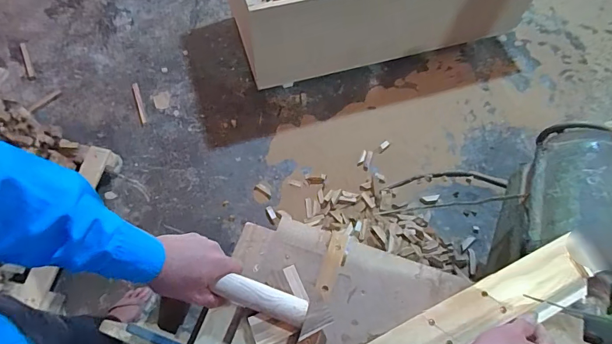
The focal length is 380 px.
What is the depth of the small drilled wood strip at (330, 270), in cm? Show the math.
Edges: (343, 232), (321, 297)
Real size: about 10.4 cm
Apparent size = sqrt((343 - 321)^2 + (297 - 232)^2) = 69 px
Depth = focal length * real size / apparent size = 380 * 10.4 / 69 = 57.3 cm
